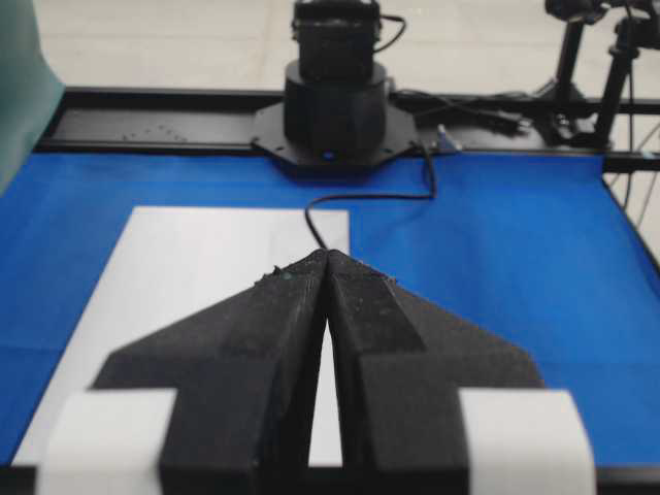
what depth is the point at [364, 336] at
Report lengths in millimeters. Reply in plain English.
From where the picture was taken, the point at [364, 336] is about 71 mm away.

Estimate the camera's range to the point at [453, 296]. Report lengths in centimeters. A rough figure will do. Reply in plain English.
The z-distance from the camera to the point at [453, 296] is 54 cm.

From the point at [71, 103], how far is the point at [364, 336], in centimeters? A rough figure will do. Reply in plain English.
Taking depth into account, the point at [71, 103] and the point at [364, 336] are 83 cm apart.

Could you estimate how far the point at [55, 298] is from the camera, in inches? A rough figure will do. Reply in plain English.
The point at [55, 298] sits 21 in from the camera.

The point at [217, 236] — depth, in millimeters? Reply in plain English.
In this image, the depth of the point at [217, 236] is roughly 592 mm.

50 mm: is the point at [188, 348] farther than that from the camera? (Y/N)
Y.

